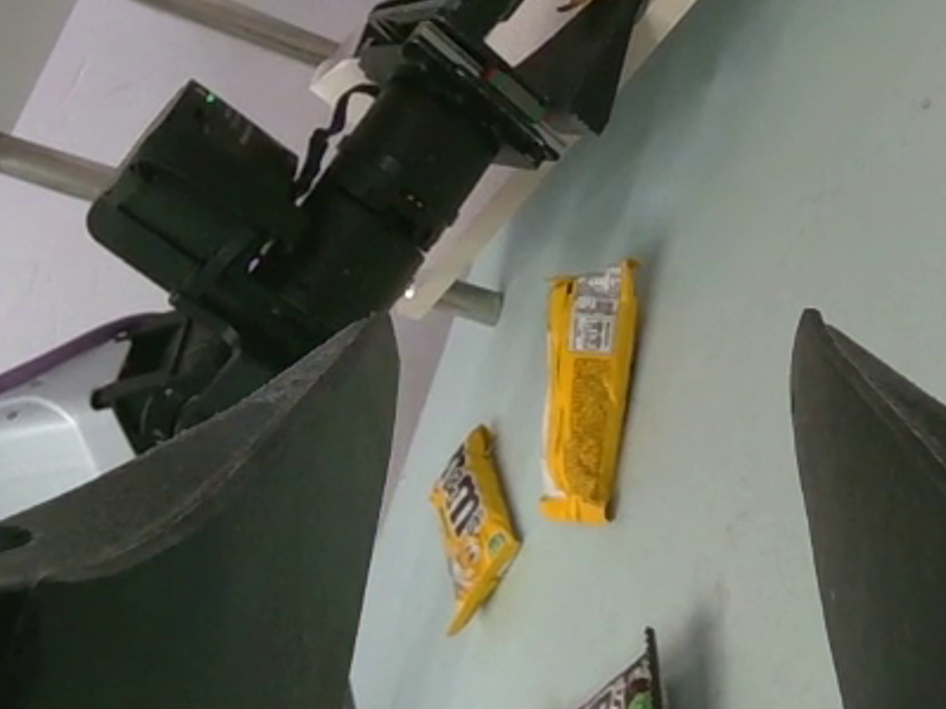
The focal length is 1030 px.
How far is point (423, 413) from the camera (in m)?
0.83
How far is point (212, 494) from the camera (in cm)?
8.3
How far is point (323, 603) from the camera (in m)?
0.11
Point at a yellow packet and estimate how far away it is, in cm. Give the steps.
Location: (596, 311)
Edge pixels: (585, 523), (594, 276)
Size in pixels = √((594 - 585)² + (523 - 276)²) = 247 px
Real size ≈ 11.6 cm
Distance from the camera = focal length · real size / size in pixels = 1030 · 11.6 / 247 = 48.4 cm
